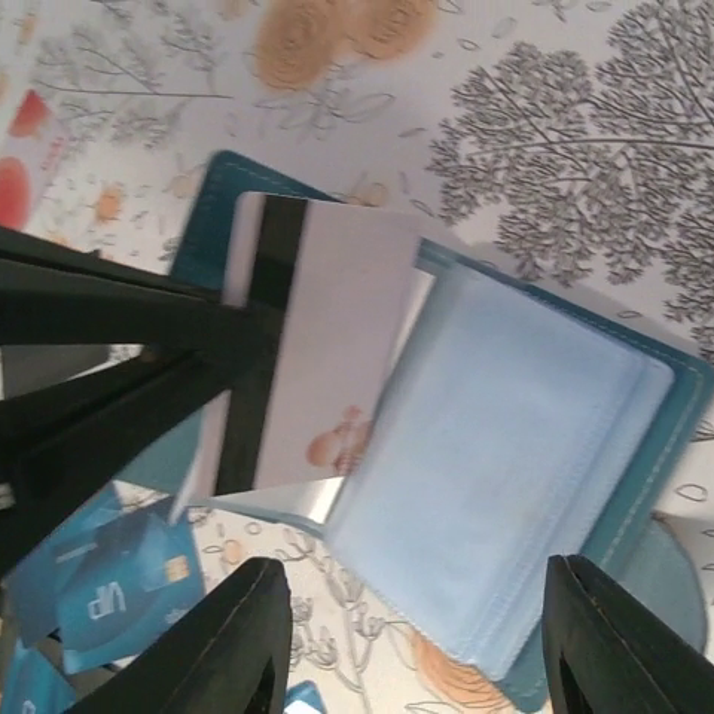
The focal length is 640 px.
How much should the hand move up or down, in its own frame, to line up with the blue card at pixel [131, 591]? Down 12 cm
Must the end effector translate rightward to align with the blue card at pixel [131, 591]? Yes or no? No
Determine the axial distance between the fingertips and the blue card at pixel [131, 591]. 12 cm
